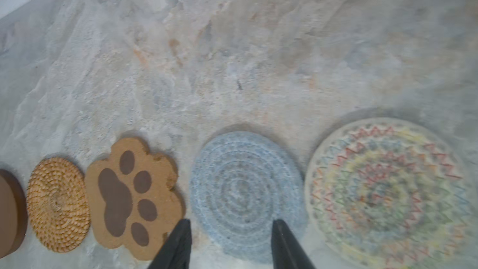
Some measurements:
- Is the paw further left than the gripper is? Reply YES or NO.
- YES
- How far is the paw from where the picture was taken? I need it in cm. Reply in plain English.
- Depth: 22.5 centimetres.
